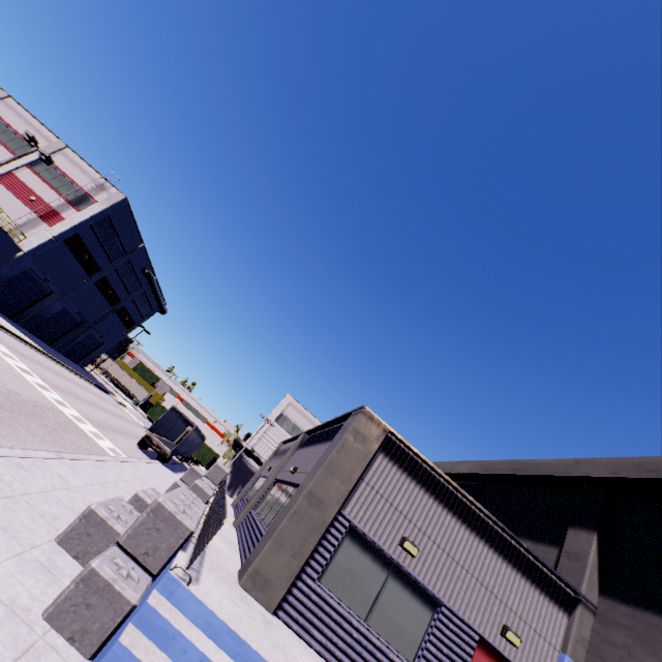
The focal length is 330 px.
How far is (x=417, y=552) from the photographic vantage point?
849 centimetres

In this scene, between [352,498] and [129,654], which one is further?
[352,498]

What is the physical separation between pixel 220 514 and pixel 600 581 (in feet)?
36.1

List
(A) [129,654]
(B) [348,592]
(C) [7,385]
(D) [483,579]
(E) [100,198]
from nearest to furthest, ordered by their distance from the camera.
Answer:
1. (A) [129,654]
2. (B) [348,592]
3. (D) [483,579]
4. (C) [7,385]
5. (E) [100,198]

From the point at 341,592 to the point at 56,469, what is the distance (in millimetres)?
8680

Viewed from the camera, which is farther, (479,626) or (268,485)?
(268,485)

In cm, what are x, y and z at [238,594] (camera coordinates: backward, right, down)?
(-666, -186, 529)

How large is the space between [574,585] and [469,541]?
11.9 feet

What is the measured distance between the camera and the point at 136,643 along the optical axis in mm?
4047

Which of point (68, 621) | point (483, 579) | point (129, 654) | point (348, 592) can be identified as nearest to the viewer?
point (129, 654)

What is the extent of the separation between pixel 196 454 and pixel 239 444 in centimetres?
761

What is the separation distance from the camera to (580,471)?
11461 mm

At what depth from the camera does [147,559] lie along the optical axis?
19.7 feet

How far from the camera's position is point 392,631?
797cm

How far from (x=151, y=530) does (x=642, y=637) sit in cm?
1171

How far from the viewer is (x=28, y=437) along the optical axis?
1096cm

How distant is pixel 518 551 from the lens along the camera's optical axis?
943 centimetres

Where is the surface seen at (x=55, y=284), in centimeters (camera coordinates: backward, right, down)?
(-3344, -2785, -465)

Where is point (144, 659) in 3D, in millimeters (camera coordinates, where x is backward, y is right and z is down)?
(-3924, -2213, 3893)

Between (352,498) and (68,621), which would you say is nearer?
(68,621)

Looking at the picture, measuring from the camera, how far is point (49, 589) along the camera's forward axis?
5.27 m

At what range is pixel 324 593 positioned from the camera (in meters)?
7.76

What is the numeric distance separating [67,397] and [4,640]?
22711 mm
